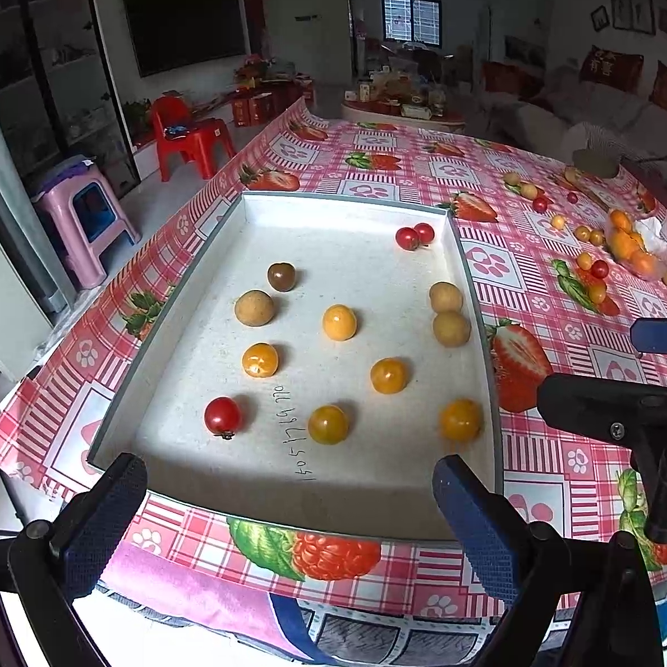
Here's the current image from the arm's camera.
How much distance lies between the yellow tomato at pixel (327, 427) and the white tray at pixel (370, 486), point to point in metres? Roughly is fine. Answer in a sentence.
The segment joining the yellow tomato at pixel (327, 427) and the white tray at pixel (370, 486) has a length of 0.04 meters.

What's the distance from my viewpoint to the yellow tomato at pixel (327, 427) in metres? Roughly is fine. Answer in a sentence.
Along the camera's viewing axis, the yellow tomato at pixel (327, 427) is 0.18 meters out.

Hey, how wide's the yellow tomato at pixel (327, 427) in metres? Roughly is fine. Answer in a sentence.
Measured across, the yellow tomato at pixel (327, 427) comes to 0.02 meters.

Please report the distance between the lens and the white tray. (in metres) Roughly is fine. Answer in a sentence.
The image puts the white tray at a depth of 0.17 meters.

